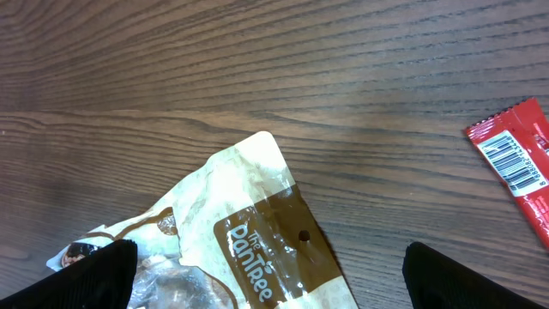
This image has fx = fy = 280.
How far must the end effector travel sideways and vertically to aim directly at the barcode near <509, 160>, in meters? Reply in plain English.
Jog 0.127 m to the right and 0.006 m up.
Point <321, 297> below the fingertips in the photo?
Yes.
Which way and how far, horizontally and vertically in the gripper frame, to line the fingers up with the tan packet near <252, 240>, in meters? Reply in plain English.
To line the gripper up with the tan packet near <252, 240> in its own frame, it should move 0.013 m to the left and 0.059 m down.
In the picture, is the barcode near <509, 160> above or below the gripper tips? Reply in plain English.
The barcode near <509, 160> appears above the gripper tips in the picture.
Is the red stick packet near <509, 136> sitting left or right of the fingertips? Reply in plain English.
Right, as far as I can tell.
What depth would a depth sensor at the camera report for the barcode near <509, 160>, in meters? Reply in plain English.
That's 0.148 m.
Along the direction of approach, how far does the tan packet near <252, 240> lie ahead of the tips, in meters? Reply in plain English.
0.073 m.
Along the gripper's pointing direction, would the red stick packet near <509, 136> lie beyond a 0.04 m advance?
yes
